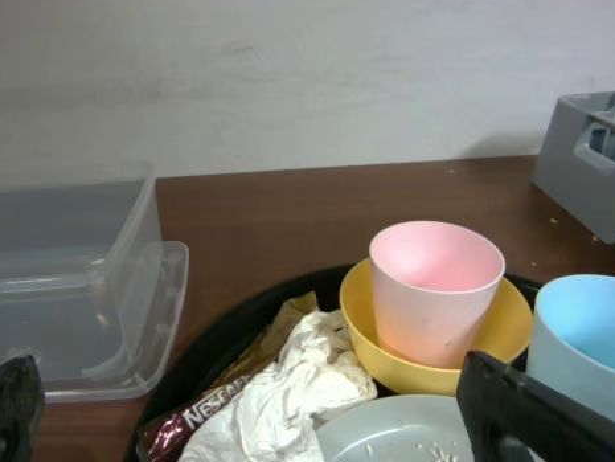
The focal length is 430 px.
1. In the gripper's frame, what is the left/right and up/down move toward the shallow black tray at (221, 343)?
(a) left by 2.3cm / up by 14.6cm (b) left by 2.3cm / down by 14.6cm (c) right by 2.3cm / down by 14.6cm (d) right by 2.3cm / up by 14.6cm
(b) left by 2.3cm / down by 14.6cm
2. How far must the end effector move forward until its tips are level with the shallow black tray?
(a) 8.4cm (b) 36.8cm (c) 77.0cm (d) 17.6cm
(d) 17.6cm
